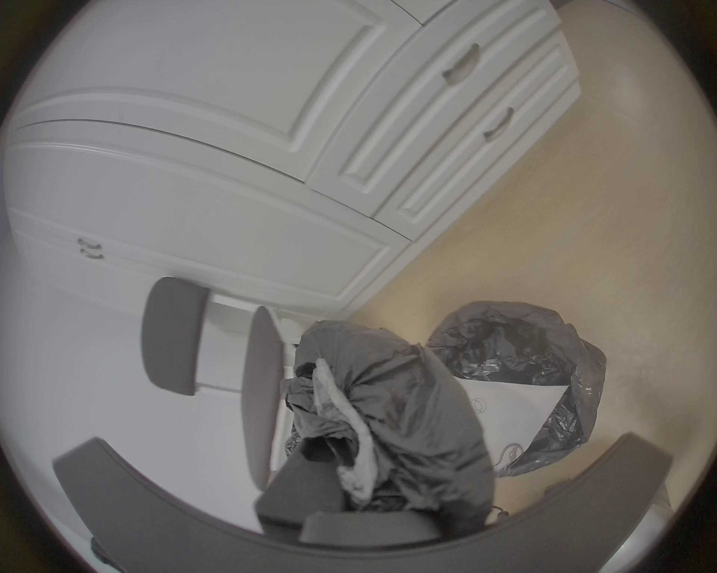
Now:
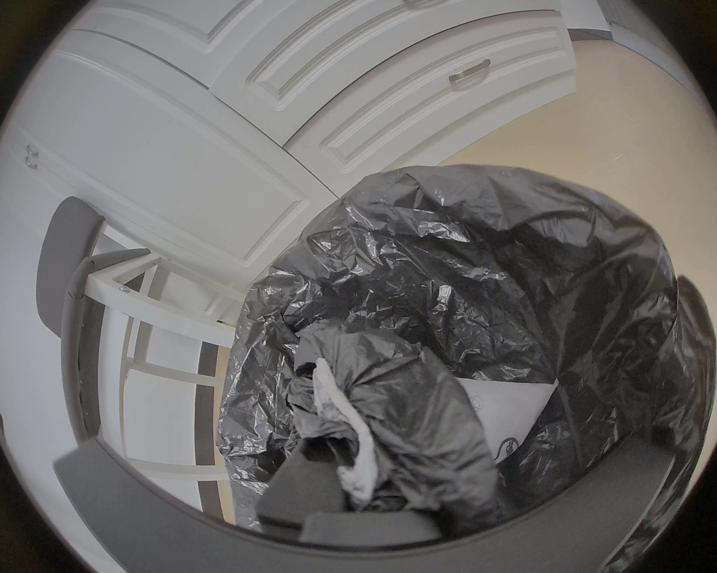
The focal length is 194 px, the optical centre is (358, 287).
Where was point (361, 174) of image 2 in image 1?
[426, 221]
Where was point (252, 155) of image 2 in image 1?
[346, 225]
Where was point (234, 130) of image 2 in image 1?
[331, 211]
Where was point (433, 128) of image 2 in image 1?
[475, 175]
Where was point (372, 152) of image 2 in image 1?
[434, 205]
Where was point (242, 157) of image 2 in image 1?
[339, 228]
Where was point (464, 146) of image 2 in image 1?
[499, 178]
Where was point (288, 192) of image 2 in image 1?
[374, 245]
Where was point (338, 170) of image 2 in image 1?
[410, 222]
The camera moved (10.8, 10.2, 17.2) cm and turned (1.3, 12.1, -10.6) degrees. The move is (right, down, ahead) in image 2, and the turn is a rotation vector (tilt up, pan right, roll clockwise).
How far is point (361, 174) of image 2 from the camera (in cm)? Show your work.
Same point in image 1: (426, 221)
Lens distortion: too large to triangulate
Depth ~ 39.7 cm
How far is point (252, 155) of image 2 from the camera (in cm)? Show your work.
Same point in image 1: (346, 225)
Lens distortion: too large to triangulate
Depth ~ 31.0 cm
